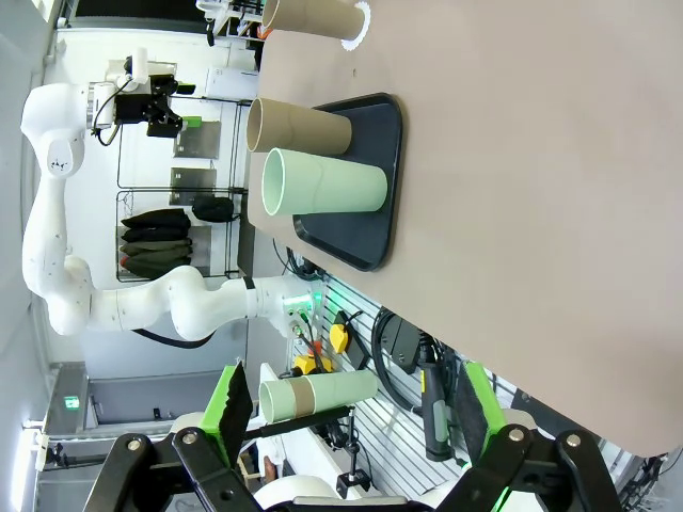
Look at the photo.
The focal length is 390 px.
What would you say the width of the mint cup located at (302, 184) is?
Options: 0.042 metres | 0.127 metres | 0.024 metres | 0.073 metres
0.073 metres
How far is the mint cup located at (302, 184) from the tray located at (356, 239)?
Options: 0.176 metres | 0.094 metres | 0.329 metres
0.176 metres
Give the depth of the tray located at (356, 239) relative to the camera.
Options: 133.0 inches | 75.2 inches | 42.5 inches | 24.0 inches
24.0 inches
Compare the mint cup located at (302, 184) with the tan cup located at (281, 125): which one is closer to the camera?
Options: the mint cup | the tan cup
the mint cup
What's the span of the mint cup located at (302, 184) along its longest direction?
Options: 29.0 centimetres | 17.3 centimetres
17.3 centimetres
